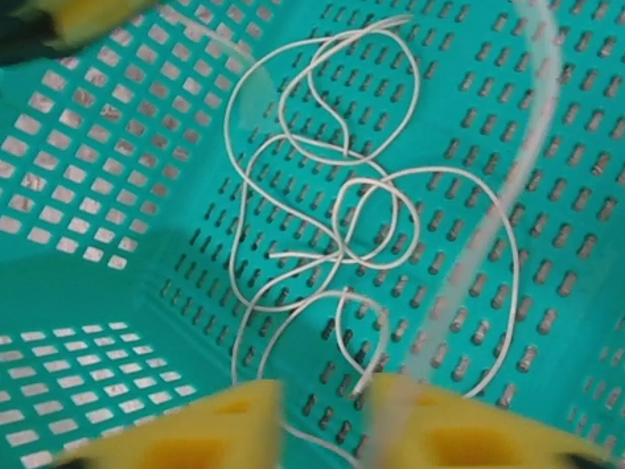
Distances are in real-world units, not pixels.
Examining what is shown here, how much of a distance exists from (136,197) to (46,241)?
0.045 meters

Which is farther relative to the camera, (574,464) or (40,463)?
(40,463)

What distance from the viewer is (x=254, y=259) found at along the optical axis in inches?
9.62

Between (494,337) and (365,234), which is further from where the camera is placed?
(365,234)

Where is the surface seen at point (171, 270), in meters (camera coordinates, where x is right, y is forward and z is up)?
(-0.072, 0.265, -0.018)

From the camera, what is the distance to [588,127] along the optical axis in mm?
192

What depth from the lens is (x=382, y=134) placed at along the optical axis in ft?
0.752

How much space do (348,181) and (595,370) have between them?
11.9cm

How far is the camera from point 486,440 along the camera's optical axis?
71 millimetres

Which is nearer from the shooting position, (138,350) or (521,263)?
(521,263)

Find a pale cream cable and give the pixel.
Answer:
[344, 205]

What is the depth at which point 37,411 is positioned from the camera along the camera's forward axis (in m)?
0.178

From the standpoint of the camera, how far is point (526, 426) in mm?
72

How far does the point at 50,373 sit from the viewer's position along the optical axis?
19.9 centimetres

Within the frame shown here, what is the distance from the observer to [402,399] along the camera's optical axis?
0.081 m

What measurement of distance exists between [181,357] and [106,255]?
6.3 centimetres

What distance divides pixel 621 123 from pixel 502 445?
0.164 m

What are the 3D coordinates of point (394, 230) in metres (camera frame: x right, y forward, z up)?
(0.034, 0.214, 0.002)
